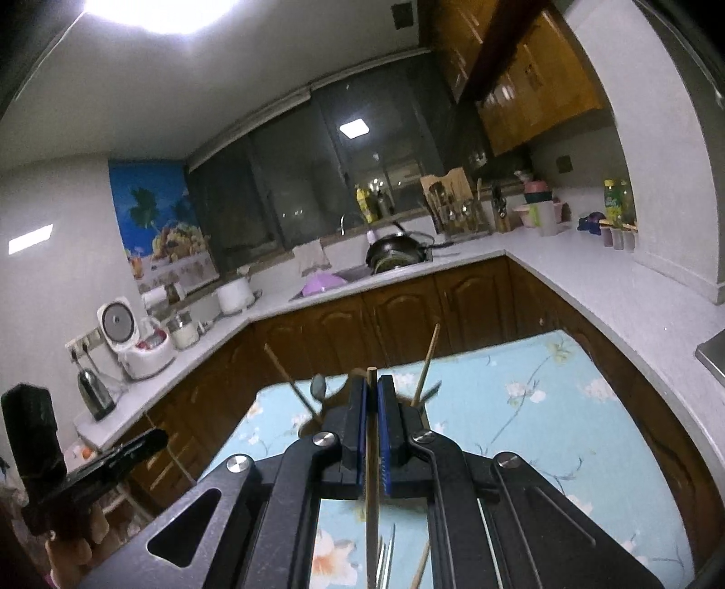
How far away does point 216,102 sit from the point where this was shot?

About 124.1 cm.

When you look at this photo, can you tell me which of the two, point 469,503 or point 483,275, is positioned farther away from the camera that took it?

Point 483,275.

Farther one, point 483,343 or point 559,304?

Point 483,343.

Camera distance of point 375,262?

About 132.5 cm.

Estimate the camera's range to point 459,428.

About 37.5 cm.

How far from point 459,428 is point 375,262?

About 103.7 cm.

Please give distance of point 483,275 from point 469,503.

About 118.6 cm.

